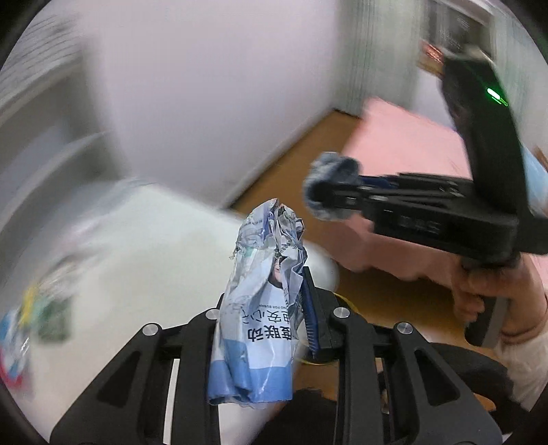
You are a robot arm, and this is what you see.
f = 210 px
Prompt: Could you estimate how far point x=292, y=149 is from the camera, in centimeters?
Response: 182.3

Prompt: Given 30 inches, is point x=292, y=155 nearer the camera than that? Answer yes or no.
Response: No

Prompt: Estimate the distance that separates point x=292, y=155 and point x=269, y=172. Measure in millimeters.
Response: 329

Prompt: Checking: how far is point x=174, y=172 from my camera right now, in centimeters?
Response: 84.5

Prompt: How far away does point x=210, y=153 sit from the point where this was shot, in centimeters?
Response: 99.9

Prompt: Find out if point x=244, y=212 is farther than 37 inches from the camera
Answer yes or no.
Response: Yes

